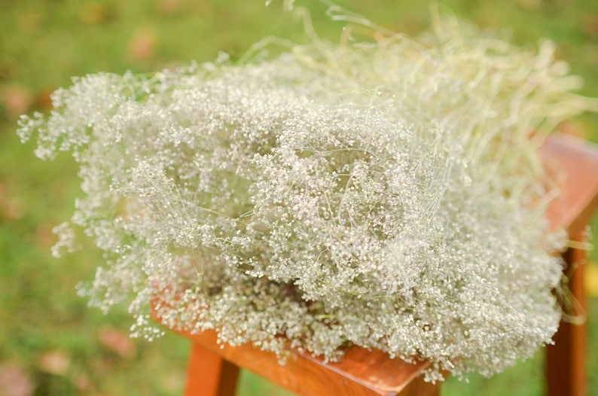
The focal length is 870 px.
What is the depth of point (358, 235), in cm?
69.5
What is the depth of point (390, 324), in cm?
71.8
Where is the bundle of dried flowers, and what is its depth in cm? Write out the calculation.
Location: (327, 197)
Edges: (24, 138), (544, 211)
Apparent size = √((544 − 24)² + (211 − 138)²) = 525 px
Actual size ≈ 45.0 cm
Depth = focal length × actual size ÷ apparent size = 870 × 45.0 ÷ 525 = 74.6 cm
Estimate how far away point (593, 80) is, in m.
1.68
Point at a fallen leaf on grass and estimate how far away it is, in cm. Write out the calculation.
Location: (117, 342)
Edges: (99, 330), (134, 354)
Apparent size = √((134 − 99)² + (354 − 330)²) = 42 px
Actual size ≈ 6.1 cm
Depth = focal length × actual size ÷ apparent size = 870 × 6.1 ÷ 42 = 126.4 cm
